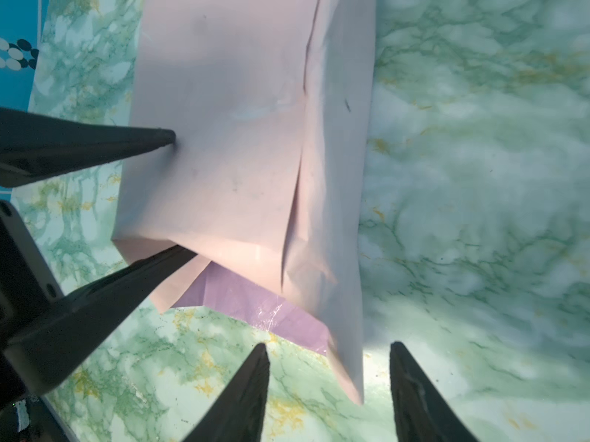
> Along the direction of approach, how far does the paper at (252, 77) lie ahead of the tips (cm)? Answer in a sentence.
The paper at (252, 77) lies ahead of the gripper tips, along the gripper axis, by 6.0 centimeters.
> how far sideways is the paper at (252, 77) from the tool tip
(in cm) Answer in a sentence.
In the left-right direction, the paper at (252, 77) is displaced from the claw by 3.1 centimeters left.
